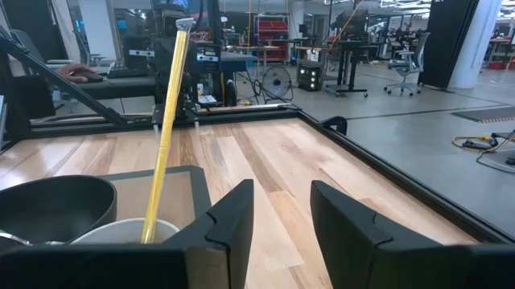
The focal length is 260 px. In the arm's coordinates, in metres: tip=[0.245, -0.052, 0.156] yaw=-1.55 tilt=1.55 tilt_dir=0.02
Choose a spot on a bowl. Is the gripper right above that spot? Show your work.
Bowl: at (54, 208)
Spot straight below the gripper: below the picture
Gap right in the picture ≈ -0.265 m
Gap up in the picture ≈ 0.177 m
Picture right, in the arm's axes = (cos(yaw), sin(yaw)) = (cos(-1.55), sin(-1.55)) = (0.021, -1.000)
Picture up, in the arm's axes = (-sin(yaw), cos(yaw)) = (1.000, 0.021)
Move = gap right * picture right + gap up * picture up = -0.265 * (0.021, -1.000) + 0.177 * (1.000, 0.021) = (0.171, 0.269) m
Target = tip + move = (0.245, -0.052) + (0.171, 0.269) = (0.416, 0.217) m
Length of the move = sqrt(0.171^2 + 0.269^2) = 0.319 m
Lined up (within 0.02 m)? 0.319 >= 0.02, so no
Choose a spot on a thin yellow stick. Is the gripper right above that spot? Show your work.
Thin yellow stick: at (149, 234)
Spot straight below the gripper: below the picture
Gap right in the picture ≈ -0.088 m
Gap up in the picture ≈ 0.056 m
Picture right, in the arm's axes = (cos(yaw), sin(yaw)) = (cos(-1.55), sin(-1.55)) = (0.021, -1.000)
Picture up, in the arm's axes = (-sin(yaw), cos(yaw)) = (1.000, 0.021)
Move = gap right * picture right + gap up * picture up = -0.088 * (0.021, -1.000) + 0.056 * (1.000, 0.021) = (0.054, 0.089) m
Target = tip + move = (0.245, -0.052) + (0.054, 0.089) = (0.299, 0.037) m
Length of the move = sqrt(0.054^2 + 0.089^2) = 0.104 m
Lined up (within 0.02 m)? 0.104 >= 0.02, so no
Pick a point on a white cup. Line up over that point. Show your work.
White cup: at (122, 232)
Spot straight below the gripper: below the picture
Gap right in the picture ≈ -0.114 m
Gap up in the picture ≈ 0.064 m
Picture right, in the arm's axes = (cos(yaw), sin(yaw)) = (cos(-1.55), sin(-1.55)) = (0.021, -1.000)
Picture up, in the arm's axes = (-sin(yaw), cos(yaw)) = (1.000, 0.021)
Move = gap right * picture right + gap up * picture up = -0.114 * (0.021, -1.000) + 0.064 * (1.000, 0.021) = (0.062, 0.115) m
Target = tip + move = (0.245, -0.052) + (0.062, 0.115) = (0.307, 0.063) m
Length of the move = sqrt(0.062^2 + 0.115^2) = 0.131 m
Already lined up (within 0.02 m)? 0.131 >= 0.02, so no
